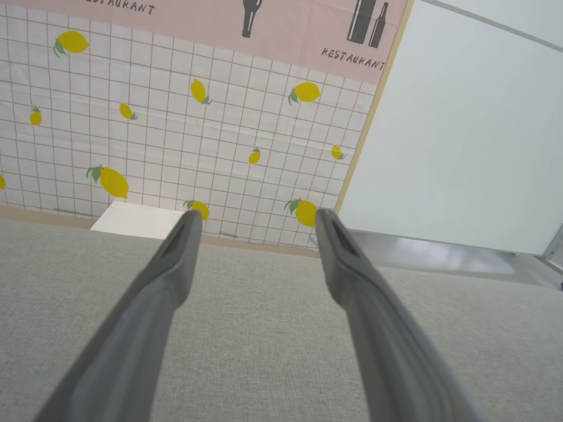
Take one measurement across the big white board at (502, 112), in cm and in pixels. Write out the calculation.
Physical size ≈ 77.6 cm
Opposite edges: (455, 242), (529, 40)
Size in the image = √((529 - 455)² + (242 - 40)²) = 215 px
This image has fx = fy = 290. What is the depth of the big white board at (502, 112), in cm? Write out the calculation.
Distance from the camera = focal length · physical size / size in the image = 290 · 77.6 / 215 = 104.7 cm
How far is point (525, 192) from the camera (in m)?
1.11
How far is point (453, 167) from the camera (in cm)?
105.3
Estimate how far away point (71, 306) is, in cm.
25.0
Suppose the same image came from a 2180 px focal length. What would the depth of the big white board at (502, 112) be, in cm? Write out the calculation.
Distance from the camera = focal length · physical size / size in the image = 2180 · 77.6 / 215 = 786.8 cm
